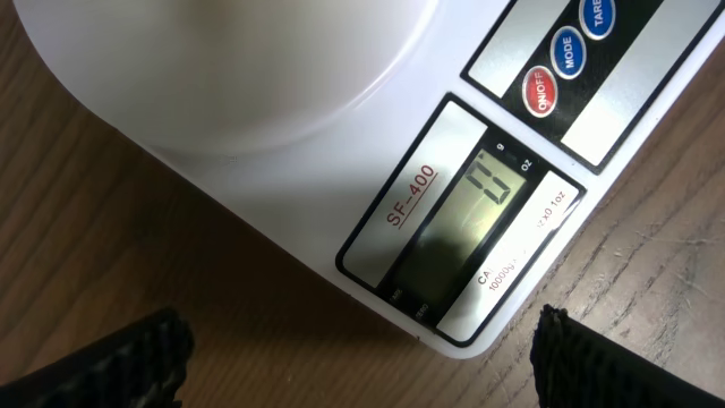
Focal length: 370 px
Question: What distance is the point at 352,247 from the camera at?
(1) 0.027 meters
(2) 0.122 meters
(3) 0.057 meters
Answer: 2

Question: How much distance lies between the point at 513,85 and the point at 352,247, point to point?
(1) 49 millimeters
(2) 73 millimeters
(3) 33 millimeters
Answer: 2

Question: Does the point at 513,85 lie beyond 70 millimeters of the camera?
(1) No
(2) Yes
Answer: 2

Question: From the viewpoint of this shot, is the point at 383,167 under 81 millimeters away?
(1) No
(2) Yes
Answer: 1

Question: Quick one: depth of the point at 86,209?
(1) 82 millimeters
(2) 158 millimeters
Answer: 2

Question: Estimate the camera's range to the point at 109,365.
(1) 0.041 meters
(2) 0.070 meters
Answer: 2

